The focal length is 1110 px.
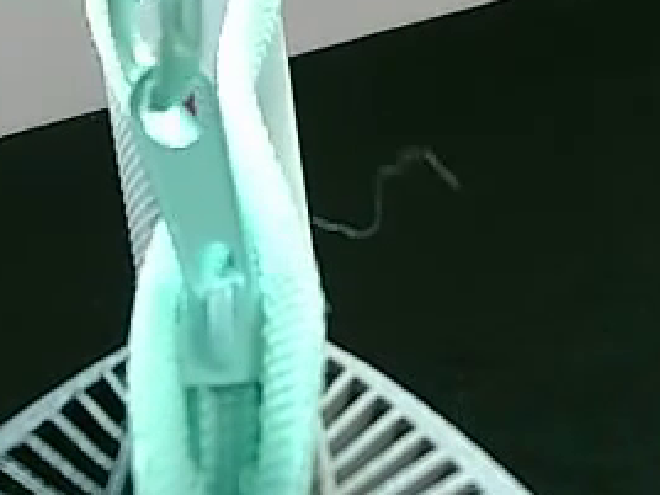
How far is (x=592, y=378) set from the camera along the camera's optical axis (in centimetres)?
45.0

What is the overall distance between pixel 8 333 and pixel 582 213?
0.276m

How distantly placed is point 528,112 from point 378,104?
8.4 cm

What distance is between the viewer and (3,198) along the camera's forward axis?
0.601 metres

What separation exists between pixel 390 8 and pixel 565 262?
0.251 metres

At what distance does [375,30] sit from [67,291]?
0.899ft

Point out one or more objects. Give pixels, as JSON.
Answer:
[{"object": "mint-edged pouch", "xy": [254, 220]}]

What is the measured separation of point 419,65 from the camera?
658 mm

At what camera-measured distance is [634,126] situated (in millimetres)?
586

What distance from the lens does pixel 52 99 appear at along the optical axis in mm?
656

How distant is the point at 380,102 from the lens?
631 mm

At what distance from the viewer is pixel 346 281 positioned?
1.679ft

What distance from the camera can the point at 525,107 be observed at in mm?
612

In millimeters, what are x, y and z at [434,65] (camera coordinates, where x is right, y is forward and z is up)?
(62, 656, 108)

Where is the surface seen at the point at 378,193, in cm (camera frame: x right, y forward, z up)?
(2.4, 56.4, 2.8)
